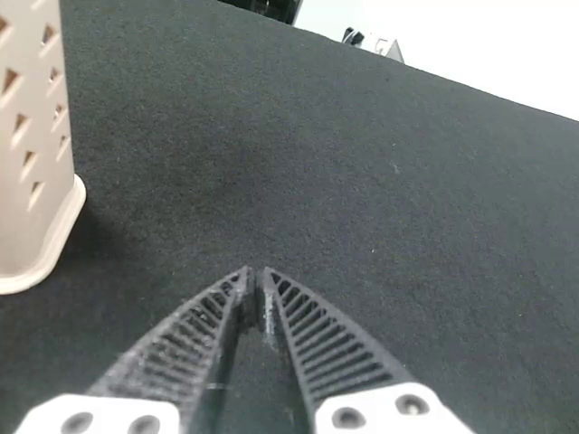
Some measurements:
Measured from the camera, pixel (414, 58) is 122.0 centimetres away.
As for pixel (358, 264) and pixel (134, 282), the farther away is pixel (358, 264).
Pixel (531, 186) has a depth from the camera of 36.8 centimetres.
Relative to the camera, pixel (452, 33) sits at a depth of 113.4 centimetres.
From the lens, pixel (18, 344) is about 17.0 centimetres away.
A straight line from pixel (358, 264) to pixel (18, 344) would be 17.4 centimetres long.
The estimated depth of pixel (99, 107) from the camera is 26.4 centimetres.
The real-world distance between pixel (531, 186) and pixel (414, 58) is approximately 97.0 centimetres.
